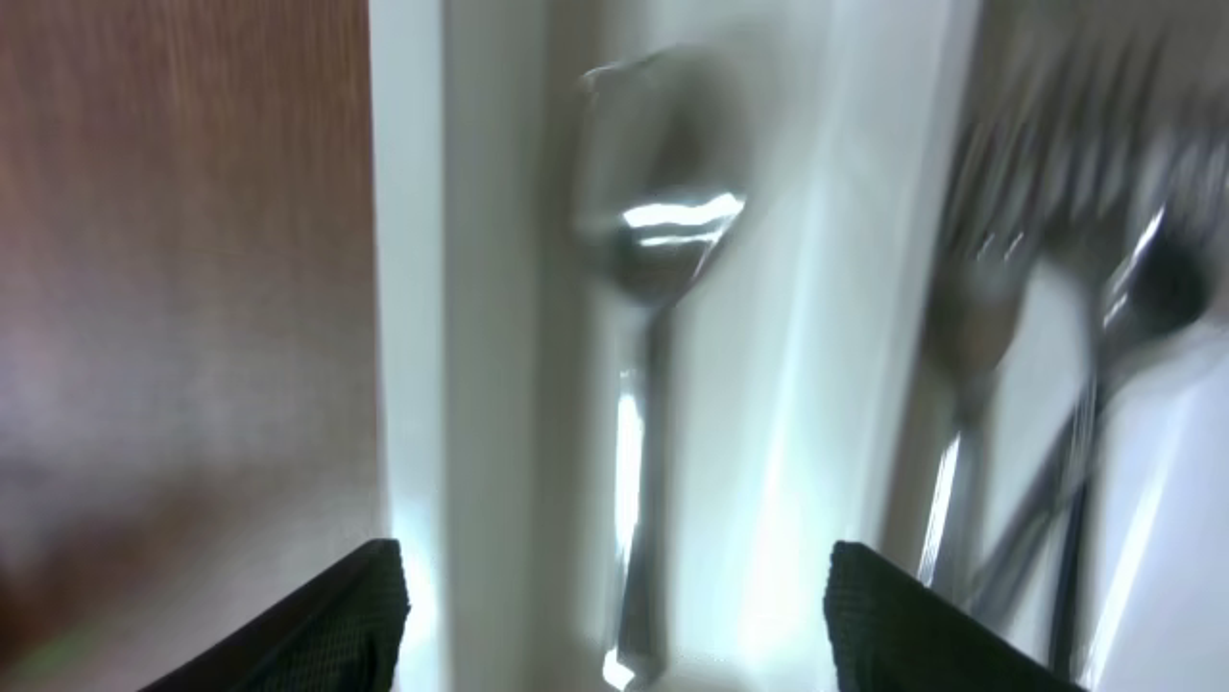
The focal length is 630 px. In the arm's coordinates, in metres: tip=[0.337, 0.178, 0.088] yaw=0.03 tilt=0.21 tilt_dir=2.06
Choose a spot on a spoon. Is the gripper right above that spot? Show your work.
Spoon: pixel (659, 193)
Spot straight below the gripper: (641, 384)
Gap right in the image ≈ 0.004 m
Gap up in the image ≈ 0.057 m
Image right, in the arm's axes = (cos(yaw), sin(yaw)) = (cos(0.03), sin(0.03)) = (1.000, 0.030)
Image up, in the arm's axes = (-sin(yaw), cos(yaw)) = (-0.030, 1.000)
Move = gap right · image right + gap up · image up = 0.004 · (1.000, 0.030) + 0.057 · (-0.030, 1.000) = (0.002, 0.057) m
Goal = tip + move = (0.337, 0.178) + (0.002, 0.057) = (0.339, 0.235) m
Length of the move = √(0.002² + 0.057²) = 0.057 m
Lined up (within 0.02 m)? 0.057 ≥ 0.02, so no
